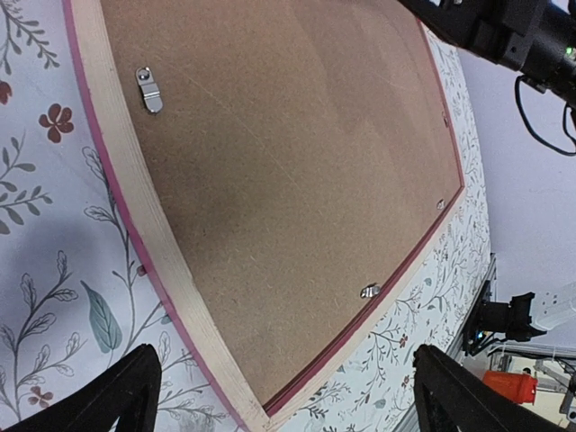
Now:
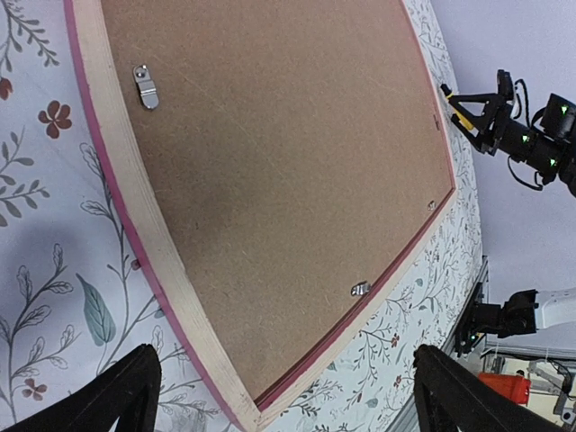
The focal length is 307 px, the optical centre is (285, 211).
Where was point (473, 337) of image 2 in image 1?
[481, 335]
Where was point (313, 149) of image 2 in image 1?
[322, 150]
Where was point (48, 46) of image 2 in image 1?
[47, 47]
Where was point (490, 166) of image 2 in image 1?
[499, 162]
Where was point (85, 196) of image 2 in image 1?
[88, 202]
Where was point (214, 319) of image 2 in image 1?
[222, 326]
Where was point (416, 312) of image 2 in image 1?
[424, 312]
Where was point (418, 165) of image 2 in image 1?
[428, 163]
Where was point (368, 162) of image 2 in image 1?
[378, 162]
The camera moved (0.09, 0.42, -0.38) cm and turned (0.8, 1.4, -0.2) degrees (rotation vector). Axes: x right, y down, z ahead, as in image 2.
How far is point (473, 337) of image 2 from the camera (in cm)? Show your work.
Match in image 1: (481, 335)
Lens distortion: too large to triangulate
Estimated depth ≈ 52.1 cm
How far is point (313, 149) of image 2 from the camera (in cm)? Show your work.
Match in image 1: (322, 150)
Lens distortion: small
Corrected for the turn = (322, 150) rotated by (-0.8, -1.4, 0.2) degrees = (315, 155)
Shift in y = 155 - 149 = 6 px, too small to triangulate
Estimated depth ≈ 20.3 cm
